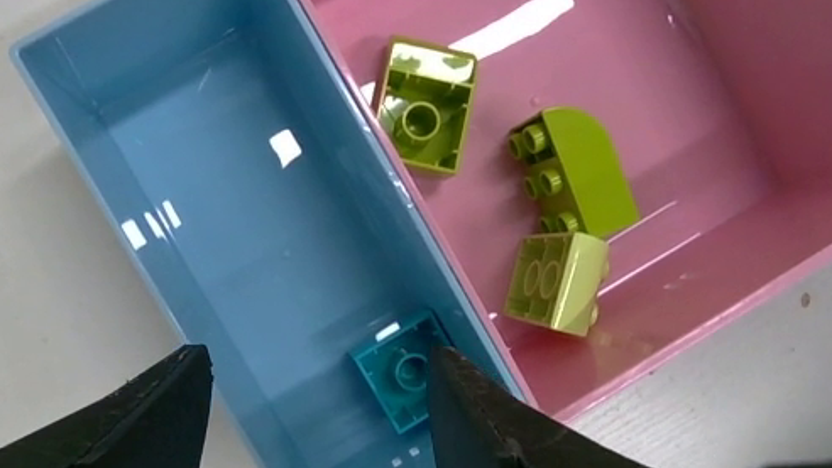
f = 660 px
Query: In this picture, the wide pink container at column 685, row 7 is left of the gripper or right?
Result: Compared with the jaws, the wide pink container at column 685, row 7 is off to the right.
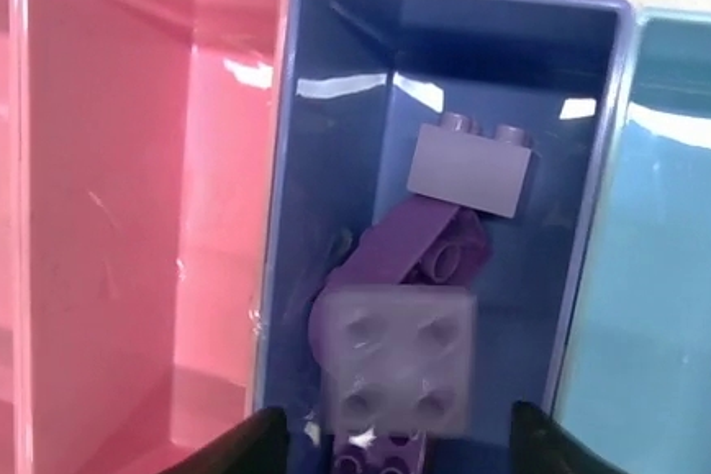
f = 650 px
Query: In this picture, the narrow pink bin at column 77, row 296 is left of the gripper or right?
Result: Compared with the jaws, the narrow pink bin at column 77, row 296 is off to the left.
